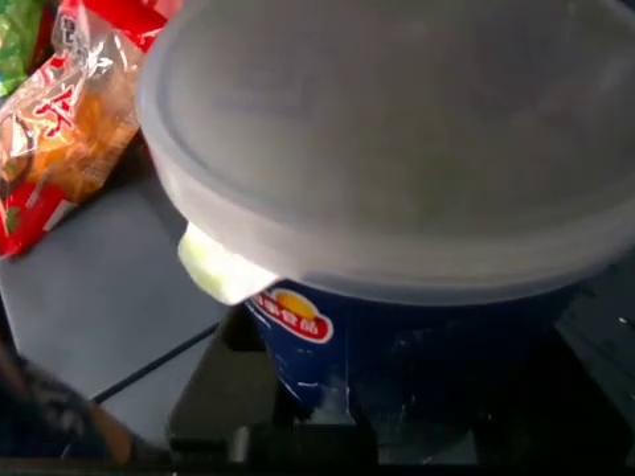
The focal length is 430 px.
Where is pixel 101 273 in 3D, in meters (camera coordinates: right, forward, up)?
(-0.173, 0.358, -0.028)

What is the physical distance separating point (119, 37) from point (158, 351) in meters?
0.243

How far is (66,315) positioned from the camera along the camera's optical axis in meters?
0.333

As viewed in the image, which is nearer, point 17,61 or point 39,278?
point 39,278

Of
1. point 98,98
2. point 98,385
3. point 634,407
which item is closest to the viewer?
point 634,407

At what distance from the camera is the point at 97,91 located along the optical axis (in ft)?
1.155

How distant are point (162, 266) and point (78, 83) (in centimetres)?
16.0

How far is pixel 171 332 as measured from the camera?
319 mm

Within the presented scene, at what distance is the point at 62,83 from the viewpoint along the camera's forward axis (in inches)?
14.57

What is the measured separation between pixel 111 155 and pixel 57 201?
61 mm

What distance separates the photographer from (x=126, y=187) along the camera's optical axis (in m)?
0.424

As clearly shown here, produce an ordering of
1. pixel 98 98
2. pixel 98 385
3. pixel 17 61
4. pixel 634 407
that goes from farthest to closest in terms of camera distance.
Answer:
pixel 17 61, pixel 98 98, pixel 98 385, pixel 634 407

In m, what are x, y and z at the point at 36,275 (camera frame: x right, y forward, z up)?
(-0.224, 0.358, -0.030)

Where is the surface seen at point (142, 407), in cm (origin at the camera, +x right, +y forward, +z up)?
(-11.1, 28.4, -10.9)

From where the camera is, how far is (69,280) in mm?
354

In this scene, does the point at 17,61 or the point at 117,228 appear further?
the point at 17,61

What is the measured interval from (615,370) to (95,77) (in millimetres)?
414

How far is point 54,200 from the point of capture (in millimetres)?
383

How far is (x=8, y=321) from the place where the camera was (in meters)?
0.332

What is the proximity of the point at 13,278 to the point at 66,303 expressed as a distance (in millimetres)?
57

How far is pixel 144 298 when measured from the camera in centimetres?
34.1

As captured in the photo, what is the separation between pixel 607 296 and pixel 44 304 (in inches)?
14.89

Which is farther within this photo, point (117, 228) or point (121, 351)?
point (117, 228)
